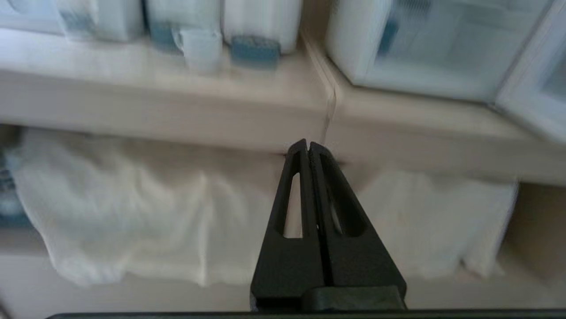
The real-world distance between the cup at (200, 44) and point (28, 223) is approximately 27.8 inches.
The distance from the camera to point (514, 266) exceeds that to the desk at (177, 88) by 18.2 inches.
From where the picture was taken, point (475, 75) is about 28.4 inches away.
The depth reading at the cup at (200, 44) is 21.5 inches.
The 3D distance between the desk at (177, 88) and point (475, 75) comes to 27.7 inches.
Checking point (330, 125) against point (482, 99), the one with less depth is point (330, 125).
